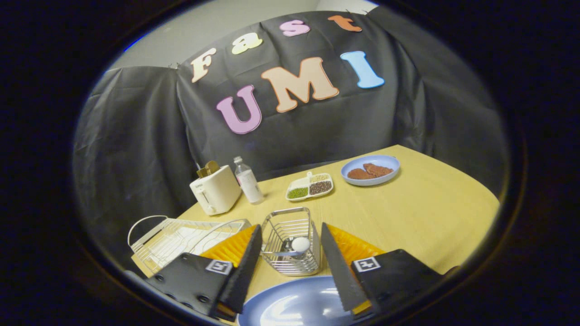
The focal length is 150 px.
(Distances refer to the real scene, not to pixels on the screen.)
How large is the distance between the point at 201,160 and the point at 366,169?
45.16 inches

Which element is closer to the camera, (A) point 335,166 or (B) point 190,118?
(A) point 335,166

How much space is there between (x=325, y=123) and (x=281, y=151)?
1.039 ft

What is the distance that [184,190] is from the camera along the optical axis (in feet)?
2.96

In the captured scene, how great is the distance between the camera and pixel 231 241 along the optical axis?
10.6 centimetres

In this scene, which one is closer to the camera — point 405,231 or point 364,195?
point 405,231

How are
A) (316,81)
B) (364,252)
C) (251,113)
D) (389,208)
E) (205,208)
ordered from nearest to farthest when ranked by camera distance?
1. (364,252)
2. (389,208)
3. (205,208)
4. (316,81)
5. (251,113)

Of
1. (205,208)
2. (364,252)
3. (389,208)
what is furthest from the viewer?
(205,208)

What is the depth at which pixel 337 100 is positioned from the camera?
700 mm

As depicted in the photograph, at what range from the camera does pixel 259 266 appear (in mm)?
225

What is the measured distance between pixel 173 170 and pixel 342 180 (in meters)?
1.12

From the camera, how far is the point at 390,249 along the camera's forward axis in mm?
163

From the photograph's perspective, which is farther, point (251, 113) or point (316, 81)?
point (251, 113)

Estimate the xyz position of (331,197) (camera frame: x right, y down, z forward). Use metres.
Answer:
(0.109, 0.091, 0.398)

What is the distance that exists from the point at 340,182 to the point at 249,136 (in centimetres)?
66.3

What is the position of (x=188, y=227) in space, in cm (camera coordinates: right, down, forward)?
(-42.1, 27.2, 44.6)

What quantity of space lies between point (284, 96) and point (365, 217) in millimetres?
793

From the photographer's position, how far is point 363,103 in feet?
2.19

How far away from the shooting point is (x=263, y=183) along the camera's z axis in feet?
2.36

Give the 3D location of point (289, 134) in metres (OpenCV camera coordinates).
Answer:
(-0.014, -0.225, 0.828)

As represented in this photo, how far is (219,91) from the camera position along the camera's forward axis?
32.35 inches

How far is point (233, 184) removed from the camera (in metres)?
0.62

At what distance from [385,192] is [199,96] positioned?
1.32m
